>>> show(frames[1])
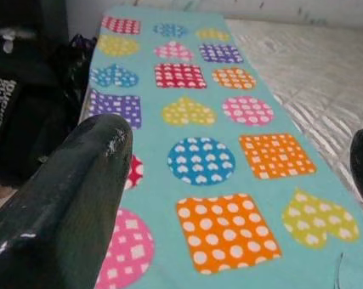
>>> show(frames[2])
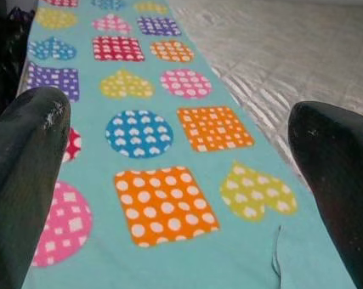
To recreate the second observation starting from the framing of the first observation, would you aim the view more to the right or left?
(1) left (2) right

2

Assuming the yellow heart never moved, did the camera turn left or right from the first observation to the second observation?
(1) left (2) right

2

